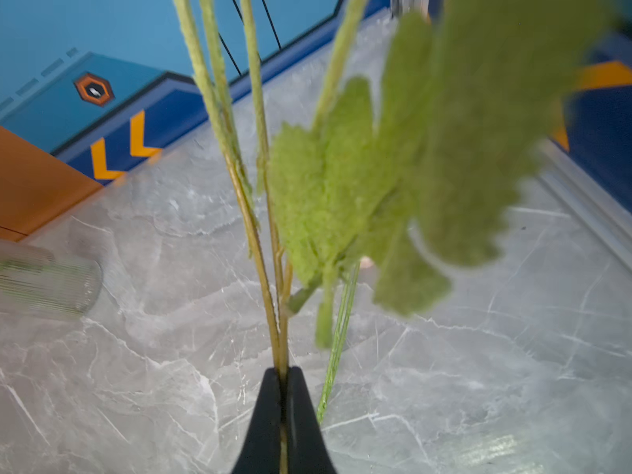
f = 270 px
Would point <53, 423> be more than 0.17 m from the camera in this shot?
yep
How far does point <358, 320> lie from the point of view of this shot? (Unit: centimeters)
26.6 cm
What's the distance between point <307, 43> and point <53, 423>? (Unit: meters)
0.610 m
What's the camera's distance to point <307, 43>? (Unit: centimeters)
41.1 cm
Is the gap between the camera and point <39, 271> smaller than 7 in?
nope
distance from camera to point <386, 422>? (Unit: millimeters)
236 mm
